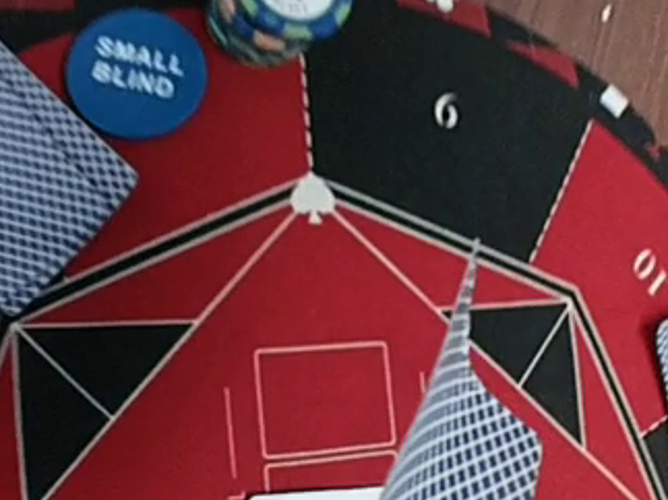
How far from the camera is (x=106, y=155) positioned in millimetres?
206

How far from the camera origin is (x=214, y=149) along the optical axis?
23.1 centimetres

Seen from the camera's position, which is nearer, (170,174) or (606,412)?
(170,174)

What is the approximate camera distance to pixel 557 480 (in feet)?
0.80

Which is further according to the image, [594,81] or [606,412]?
[594,81]

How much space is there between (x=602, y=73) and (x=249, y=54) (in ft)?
0.55

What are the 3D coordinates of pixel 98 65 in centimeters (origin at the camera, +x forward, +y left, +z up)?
(22.1, 8.0, 6.2)

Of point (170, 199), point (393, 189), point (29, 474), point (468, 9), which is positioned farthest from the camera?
point (468, 9)

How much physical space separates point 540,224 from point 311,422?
11.9 centimetres

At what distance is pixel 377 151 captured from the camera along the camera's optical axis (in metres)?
0.25

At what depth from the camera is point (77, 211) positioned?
0.20 metres

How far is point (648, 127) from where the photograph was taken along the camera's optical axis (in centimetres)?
29.8

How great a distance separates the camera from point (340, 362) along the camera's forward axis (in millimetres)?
229

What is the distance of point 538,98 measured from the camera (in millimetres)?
279

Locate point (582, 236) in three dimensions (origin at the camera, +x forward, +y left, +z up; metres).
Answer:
(0.271, -0.101, 0.005)

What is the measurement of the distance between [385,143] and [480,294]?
65 millimetres

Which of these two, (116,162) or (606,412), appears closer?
(116,162)

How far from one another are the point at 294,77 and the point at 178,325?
0.321 ft

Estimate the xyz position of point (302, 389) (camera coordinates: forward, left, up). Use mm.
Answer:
(224, 10, -45)

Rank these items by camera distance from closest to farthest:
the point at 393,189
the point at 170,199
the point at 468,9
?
1. the point at 170,199
2. the point at 393,189
3. the point at 468,9

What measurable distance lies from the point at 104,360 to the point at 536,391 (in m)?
0.15

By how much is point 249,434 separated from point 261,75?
124mm

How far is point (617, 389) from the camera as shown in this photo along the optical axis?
0.861 ft
